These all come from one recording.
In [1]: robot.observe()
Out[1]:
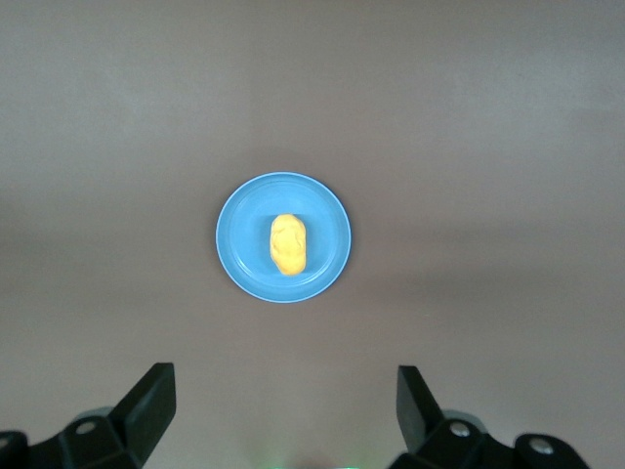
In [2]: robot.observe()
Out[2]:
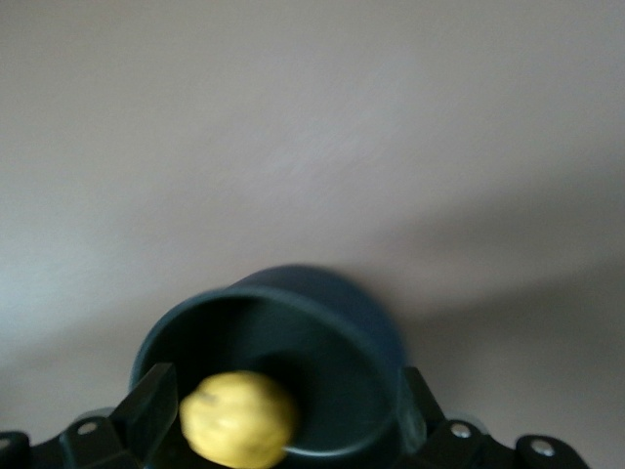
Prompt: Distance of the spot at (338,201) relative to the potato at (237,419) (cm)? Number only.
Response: 14.9

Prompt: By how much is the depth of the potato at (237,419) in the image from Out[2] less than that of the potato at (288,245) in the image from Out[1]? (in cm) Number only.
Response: 31.1

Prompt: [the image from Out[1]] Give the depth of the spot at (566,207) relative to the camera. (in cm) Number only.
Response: 56.9

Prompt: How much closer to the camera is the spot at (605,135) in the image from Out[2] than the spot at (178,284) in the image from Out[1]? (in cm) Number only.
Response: 37.4

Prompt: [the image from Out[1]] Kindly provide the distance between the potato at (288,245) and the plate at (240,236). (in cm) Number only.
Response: 9.0

